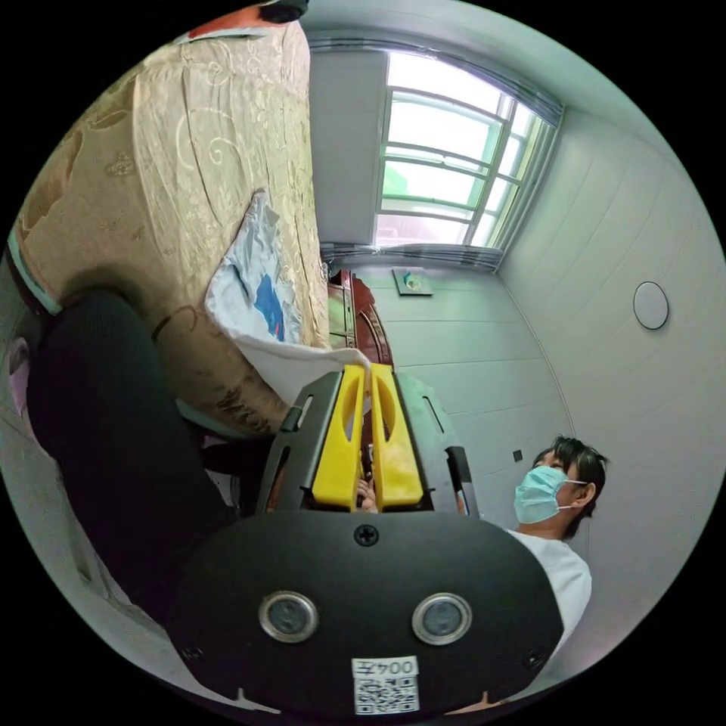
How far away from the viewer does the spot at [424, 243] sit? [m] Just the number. 4.91
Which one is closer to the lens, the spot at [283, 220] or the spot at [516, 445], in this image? spot at [283, 220]
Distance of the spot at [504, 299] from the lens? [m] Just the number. 5.14
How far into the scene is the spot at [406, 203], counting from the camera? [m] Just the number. 4.06
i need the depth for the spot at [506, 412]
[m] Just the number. 3.70
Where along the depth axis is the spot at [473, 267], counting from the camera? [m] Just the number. 5.48
